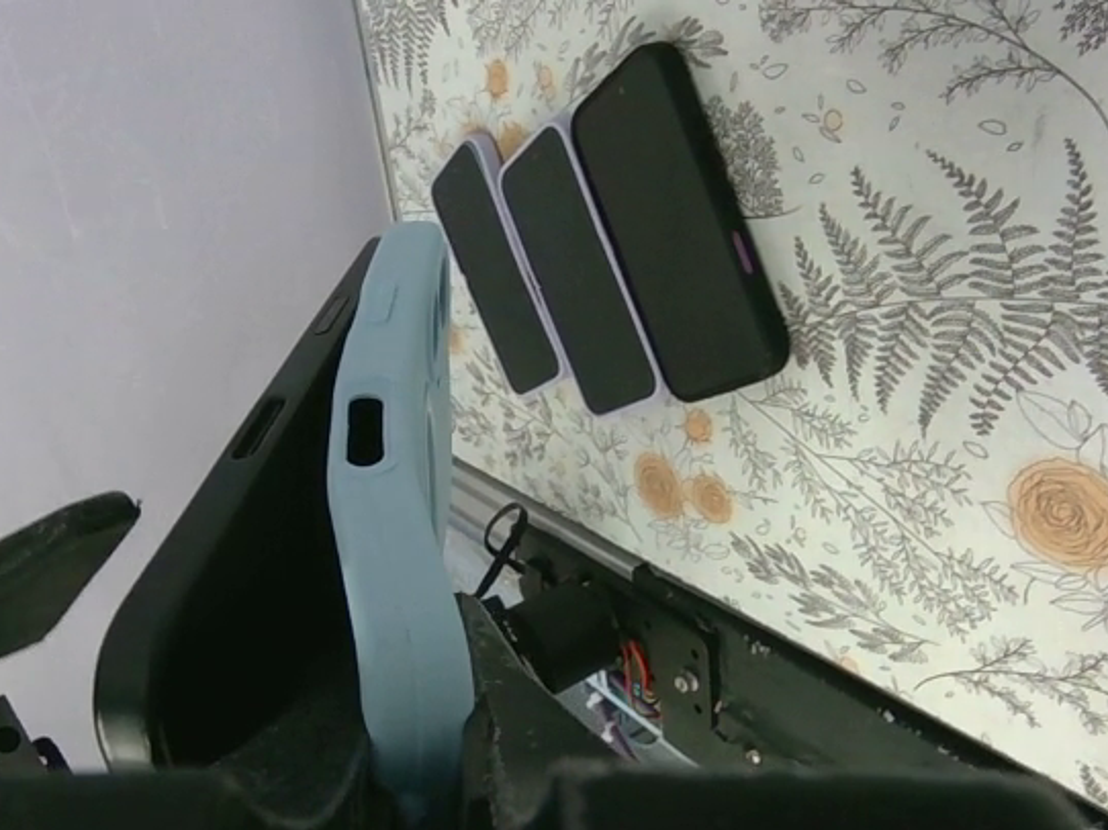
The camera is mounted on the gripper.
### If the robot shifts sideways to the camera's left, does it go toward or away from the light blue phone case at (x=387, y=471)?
Toward.

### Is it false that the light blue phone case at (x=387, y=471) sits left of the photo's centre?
No.

